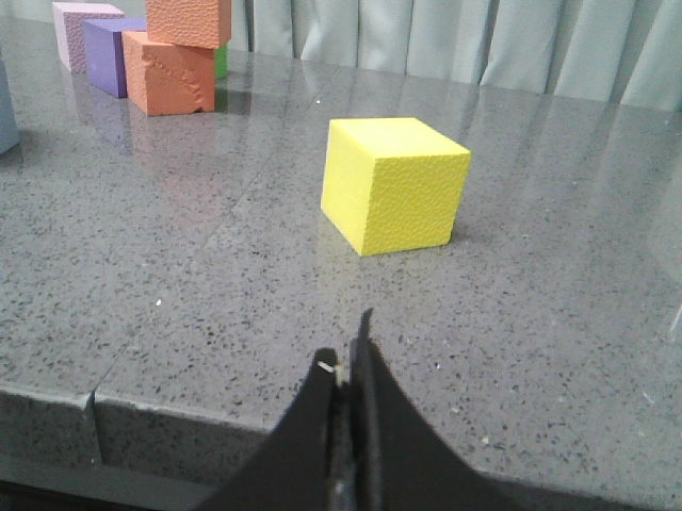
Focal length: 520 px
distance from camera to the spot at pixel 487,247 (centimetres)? 32.3 centimetres.
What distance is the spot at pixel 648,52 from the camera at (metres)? 0.674 metres.
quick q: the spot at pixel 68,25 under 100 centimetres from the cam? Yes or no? Yes.
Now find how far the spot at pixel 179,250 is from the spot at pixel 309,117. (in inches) 10.6 inches.
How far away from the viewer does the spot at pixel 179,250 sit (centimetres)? 28.3 centimetres.
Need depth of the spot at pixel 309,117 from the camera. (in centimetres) 51.4 centimetres.
